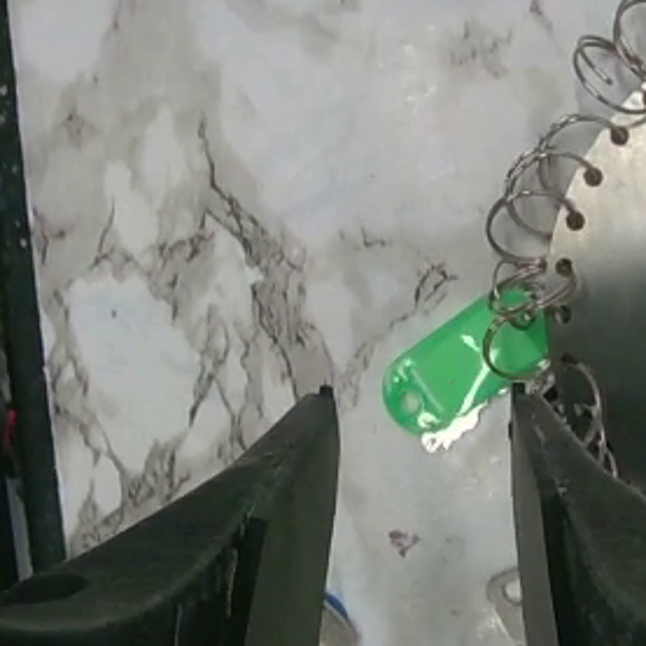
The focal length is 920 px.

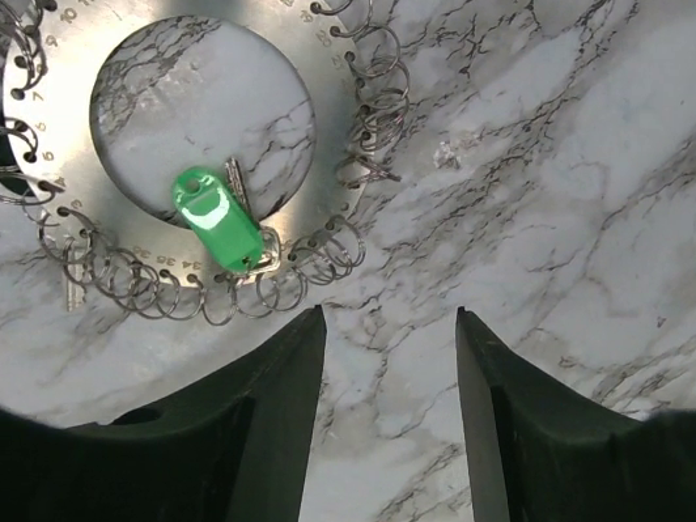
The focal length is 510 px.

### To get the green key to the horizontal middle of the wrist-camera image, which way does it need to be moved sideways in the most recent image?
right

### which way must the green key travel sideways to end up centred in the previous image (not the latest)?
left

